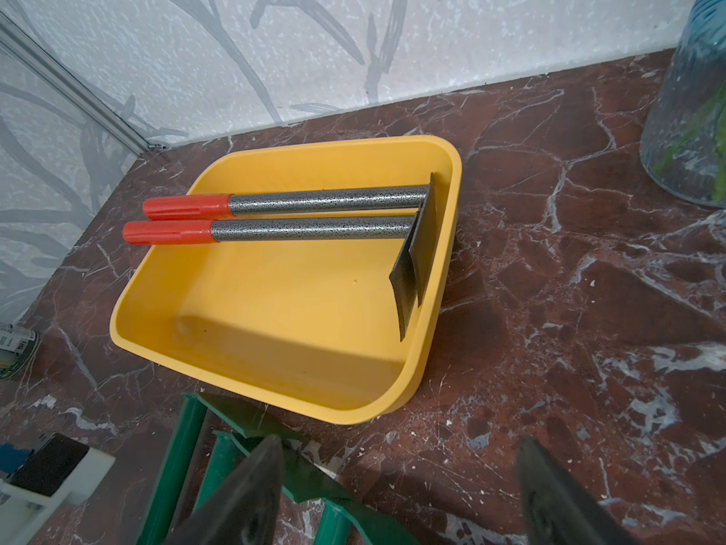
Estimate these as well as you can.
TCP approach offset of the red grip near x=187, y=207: 27.7 centimetres
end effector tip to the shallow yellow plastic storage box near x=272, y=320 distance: 28.6 centimetres
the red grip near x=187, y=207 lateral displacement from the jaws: left by 24.0 centimetres
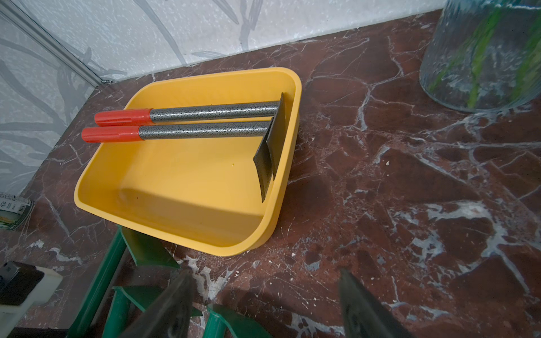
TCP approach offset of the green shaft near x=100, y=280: 11.8 centimetres
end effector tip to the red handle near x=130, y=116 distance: 35.9 centimetres
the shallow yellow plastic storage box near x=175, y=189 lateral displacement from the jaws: left by 15.9 centimetres
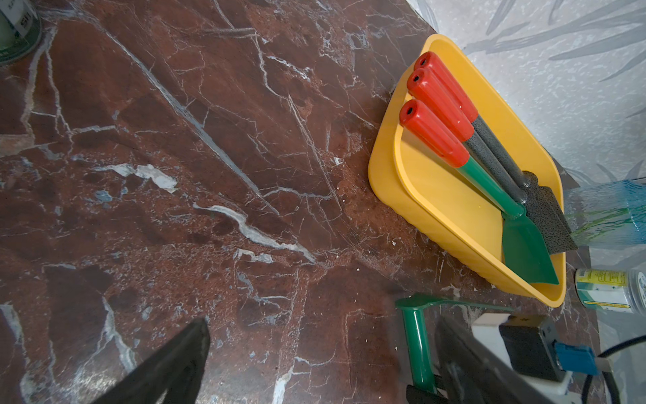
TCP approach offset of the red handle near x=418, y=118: 16.2 centimetres
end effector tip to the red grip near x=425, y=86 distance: 23.5 centimetres
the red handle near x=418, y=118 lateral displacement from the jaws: right by 9.2 centimetres
